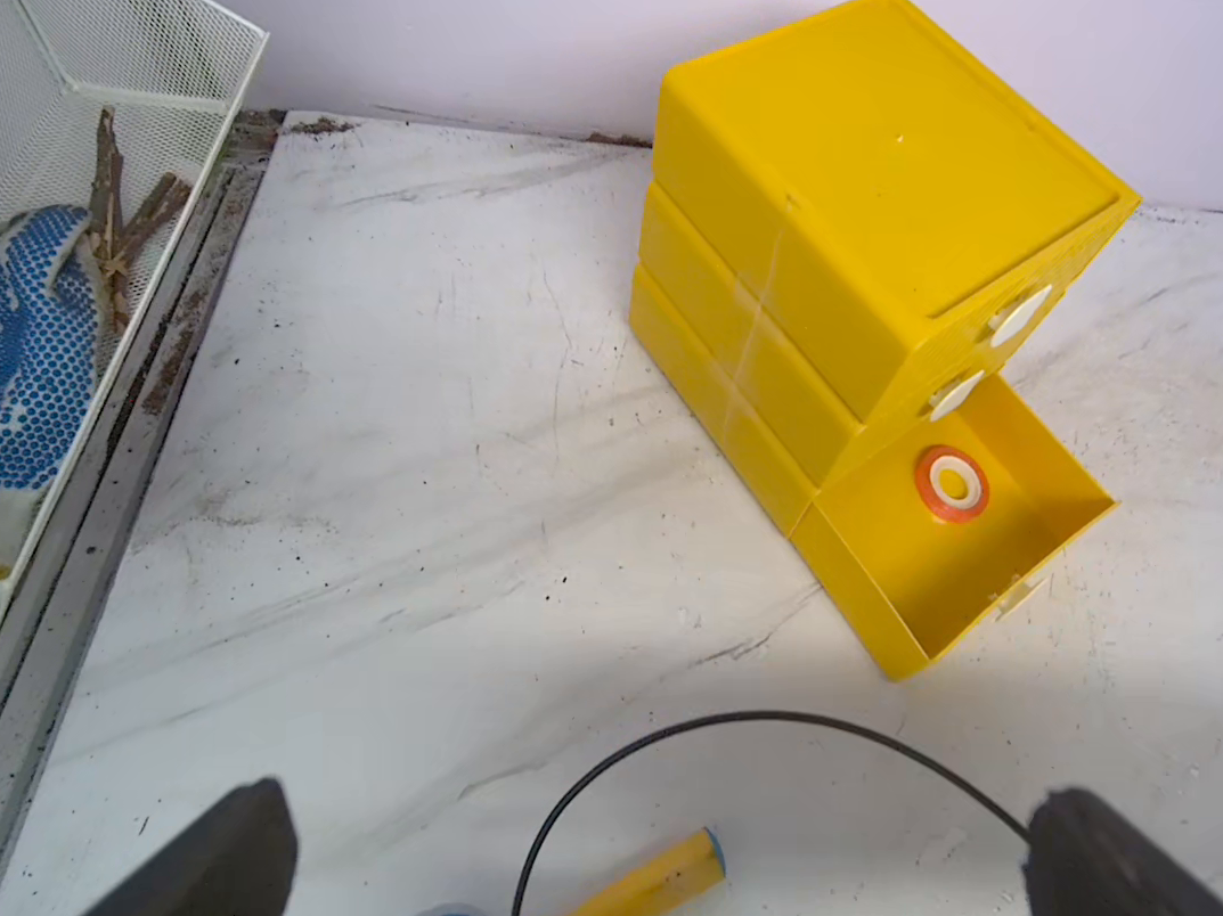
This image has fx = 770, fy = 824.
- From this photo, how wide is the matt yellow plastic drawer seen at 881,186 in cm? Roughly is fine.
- It measures about 21 cm.
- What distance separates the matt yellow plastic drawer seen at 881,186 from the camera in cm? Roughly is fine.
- The depth is 40 cm.
